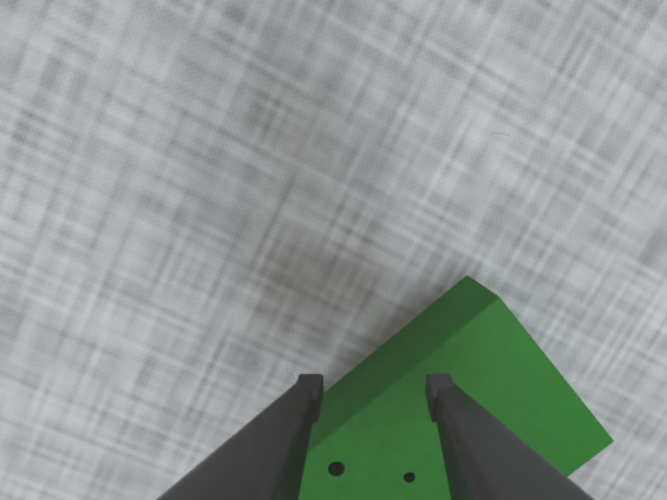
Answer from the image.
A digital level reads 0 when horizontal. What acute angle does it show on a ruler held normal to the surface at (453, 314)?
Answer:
0 deg.
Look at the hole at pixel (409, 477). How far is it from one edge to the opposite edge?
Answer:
5 mm.
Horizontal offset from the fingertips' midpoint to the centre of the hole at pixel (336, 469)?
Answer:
54 mm.
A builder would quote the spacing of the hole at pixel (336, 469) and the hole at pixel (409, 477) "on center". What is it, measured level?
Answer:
33 mm.
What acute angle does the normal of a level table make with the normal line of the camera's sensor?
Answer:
8 deg.
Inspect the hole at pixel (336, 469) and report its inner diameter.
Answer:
7 mm.
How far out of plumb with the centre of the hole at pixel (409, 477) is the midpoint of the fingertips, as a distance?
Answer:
60 mm.
